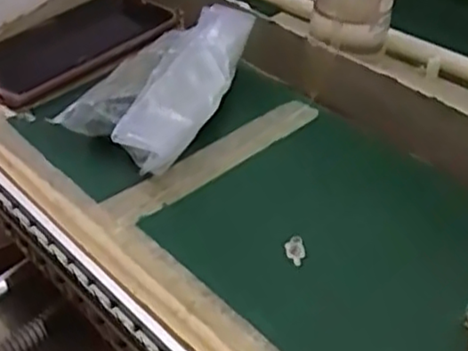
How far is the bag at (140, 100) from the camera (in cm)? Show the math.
Edges: (91, 136), (247, 12)
Real size ~ 13.2 cm
Apparent size = sqrt((247 - 91)**2 + (136 - 12)**2) = 199 px
Focal length ~ 690 px
Distance = focal length * real size / apparent size = 690 * 13.2 / 199 = 45.8 cm
